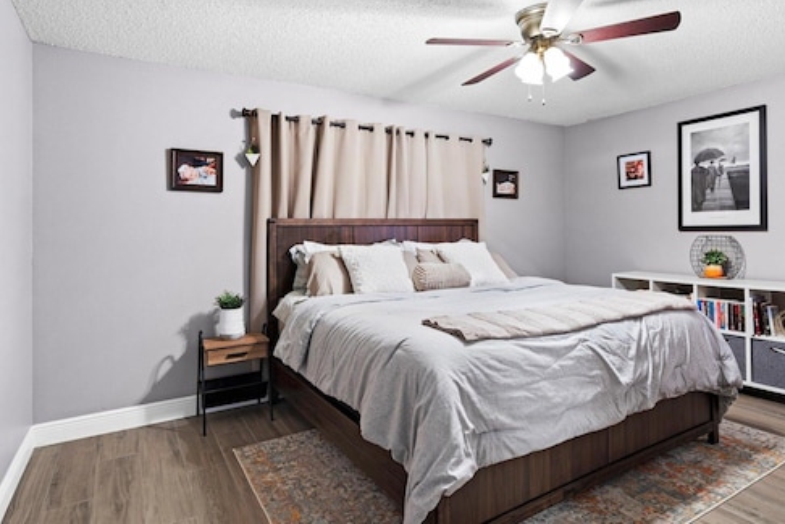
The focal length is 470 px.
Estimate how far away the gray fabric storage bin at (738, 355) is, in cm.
351.6
